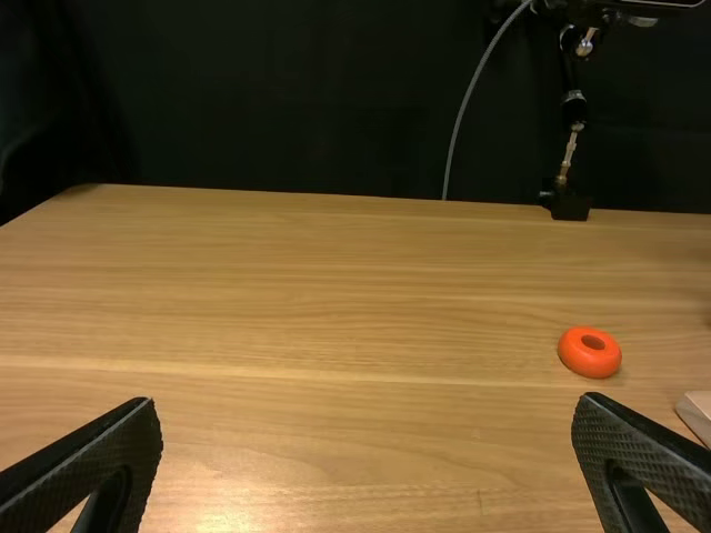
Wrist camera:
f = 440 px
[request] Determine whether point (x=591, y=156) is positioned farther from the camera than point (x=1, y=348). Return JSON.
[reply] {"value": true}
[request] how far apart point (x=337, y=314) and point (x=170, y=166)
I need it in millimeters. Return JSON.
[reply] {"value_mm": 485}
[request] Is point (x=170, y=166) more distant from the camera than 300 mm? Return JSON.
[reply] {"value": true}
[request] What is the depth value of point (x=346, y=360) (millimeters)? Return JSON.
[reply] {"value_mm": 325}
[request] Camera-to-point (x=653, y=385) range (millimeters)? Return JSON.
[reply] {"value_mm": 314}
